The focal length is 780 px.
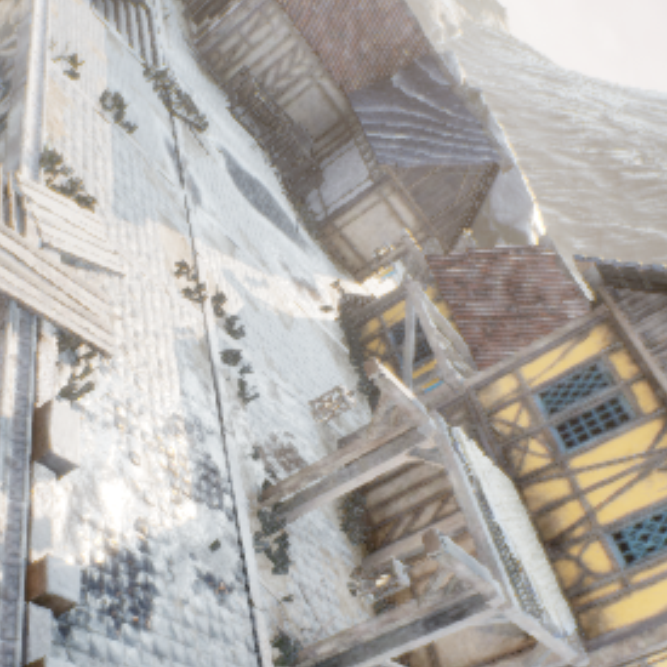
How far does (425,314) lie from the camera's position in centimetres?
1739

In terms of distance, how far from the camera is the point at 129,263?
12733mm

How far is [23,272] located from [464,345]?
12301 millimetres

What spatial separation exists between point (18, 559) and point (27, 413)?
1848mm

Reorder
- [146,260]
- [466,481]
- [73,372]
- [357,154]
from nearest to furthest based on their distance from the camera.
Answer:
[73,372] → [466,481] → [146,260] → [357,154]

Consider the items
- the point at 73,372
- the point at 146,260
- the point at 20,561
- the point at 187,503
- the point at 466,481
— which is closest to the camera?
the point at 20,561

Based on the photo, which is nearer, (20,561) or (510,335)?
(20,561)

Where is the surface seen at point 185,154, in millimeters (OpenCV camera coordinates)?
(-3559, -4123, 18395)

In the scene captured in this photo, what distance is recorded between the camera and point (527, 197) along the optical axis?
45449 millimetres

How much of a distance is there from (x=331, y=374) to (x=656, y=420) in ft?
25.7

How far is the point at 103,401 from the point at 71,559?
2.61 meters

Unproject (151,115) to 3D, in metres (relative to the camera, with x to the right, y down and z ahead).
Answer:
(-4.28, -4.95, 18.08)

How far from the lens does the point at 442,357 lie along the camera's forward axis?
649 inches

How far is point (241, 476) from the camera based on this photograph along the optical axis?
1203 cm

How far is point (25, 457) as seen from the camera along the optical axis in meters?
7.79

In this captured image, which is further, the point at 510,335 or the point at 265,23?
the point at 265,23

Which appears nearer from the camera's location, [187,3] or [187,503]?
[187,503]

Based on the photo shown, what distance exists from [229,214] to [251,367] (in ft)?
19.5

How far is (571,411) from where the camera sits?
1425 centimetres

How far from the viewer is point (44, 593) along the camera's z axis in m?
6.59

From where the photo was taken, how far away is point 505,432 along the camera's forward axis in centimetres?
1473

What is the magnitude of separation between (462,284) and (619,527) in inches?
390

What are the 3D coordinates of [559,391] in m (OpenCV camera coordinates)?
(4.00, 1.14, 14.64)
